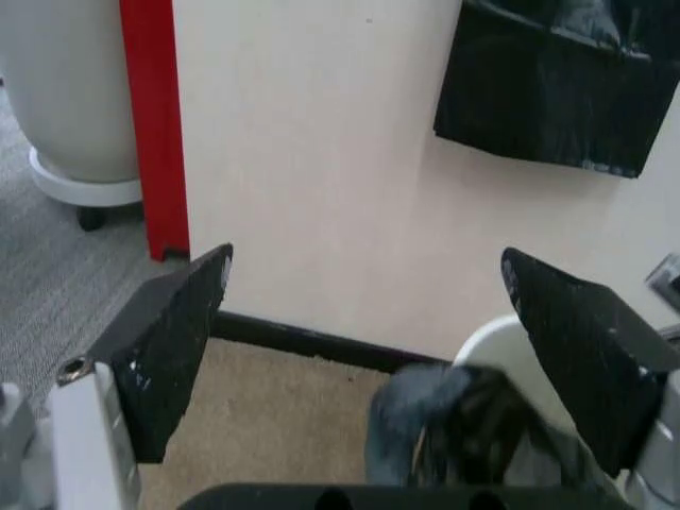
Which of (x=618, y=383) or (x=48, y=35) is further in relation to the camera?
(x=48, y=35)

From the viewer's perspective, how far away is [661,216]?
20.51 inches

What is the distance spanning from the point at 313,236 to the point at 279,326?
177mm

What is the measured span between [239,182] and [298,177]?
0.319ft

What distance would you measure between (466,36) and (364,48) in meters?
0.129

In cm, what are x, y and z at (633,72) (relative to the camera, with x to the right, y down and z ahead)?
(35.5, -16.6, 41.6)

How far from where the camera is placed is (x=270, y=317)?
0.674 metres

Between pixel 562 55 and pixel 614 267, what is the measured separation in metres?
0.315

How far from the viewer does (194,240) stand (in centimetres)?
61.9

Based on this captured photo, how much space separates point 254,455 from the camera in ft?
1.882

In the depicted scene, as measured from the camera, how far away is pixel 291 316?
2.198 feet

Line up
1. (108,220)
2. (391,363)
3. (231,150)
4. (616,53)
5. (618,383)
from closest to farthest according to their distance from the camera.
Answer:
1. (618,383)
2. (616,53)
3. (231,150)
4. (391,363)
5. (108,220)

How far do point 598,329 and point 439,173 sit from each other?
474 millimetres

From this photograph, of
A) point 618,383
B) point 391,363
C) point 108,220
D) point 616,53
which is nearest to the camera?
point 618,383

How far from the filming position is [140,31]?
61.2 centimetres

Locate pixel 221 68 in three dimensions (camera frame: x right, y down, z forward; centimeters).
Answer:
(-16.8, -20.1, 49.0)

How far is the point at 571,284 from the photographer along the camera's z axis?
0.097 m

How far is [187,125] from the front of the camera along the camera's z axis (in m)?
0.533

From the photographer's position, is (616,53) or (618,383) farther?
(616,53)

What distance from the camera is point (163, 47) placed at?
618 mm

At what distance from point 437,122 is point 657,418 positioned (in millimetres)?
431

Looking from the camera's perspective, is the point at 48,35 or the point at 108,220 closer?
the point at 48,35

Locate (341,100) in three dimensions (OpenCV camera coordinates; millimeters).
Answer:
(3, -167, 493)
